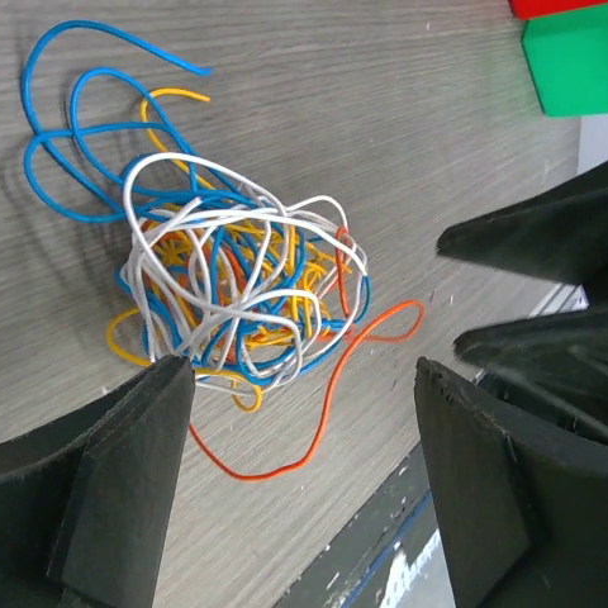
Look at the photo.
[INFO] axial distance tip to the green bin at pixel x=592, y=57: 32.8 cm
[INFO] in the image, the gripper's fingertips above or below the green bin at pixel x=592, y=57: below
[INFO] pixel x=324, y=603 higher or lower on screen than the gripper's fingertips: lower
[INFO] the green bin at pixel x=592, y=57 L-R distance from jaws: right 23.3 cm
